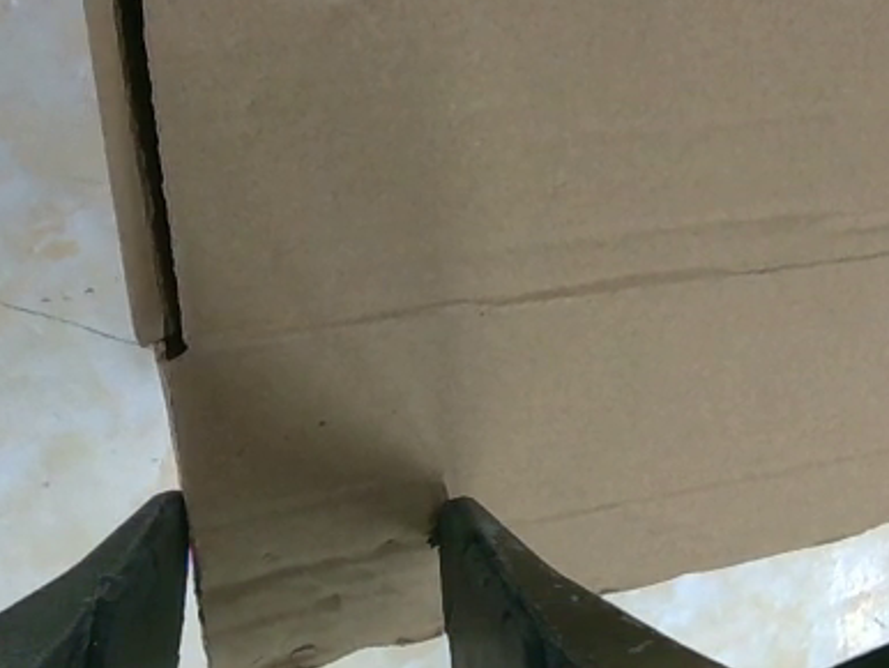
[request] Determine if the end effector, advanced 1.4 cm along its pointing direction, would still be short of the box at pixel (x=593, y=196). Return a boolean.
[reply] True
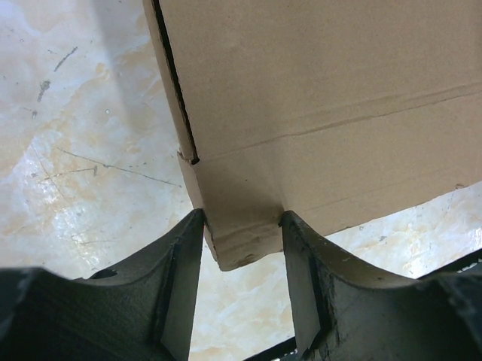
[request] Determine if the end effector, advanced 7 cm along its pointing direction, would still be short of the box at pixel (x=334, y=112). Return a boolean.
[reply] False
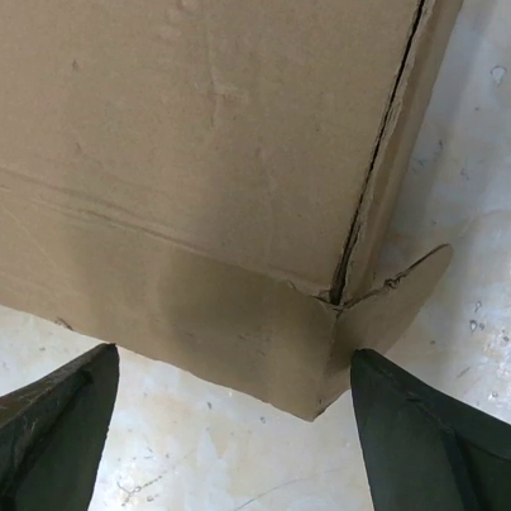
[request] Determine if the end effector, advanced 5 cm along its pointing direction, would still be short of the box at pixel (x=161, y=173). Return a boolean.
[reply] False
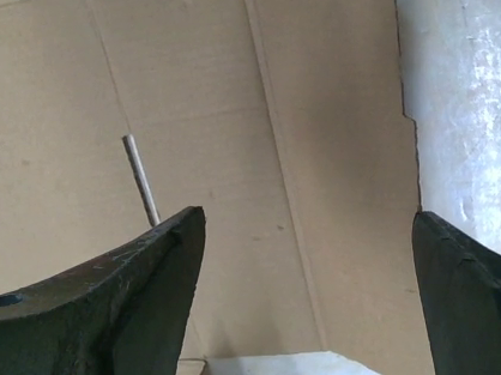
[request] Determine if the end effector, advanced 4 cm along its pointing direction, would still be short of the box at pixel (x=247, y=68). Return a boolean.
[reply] True
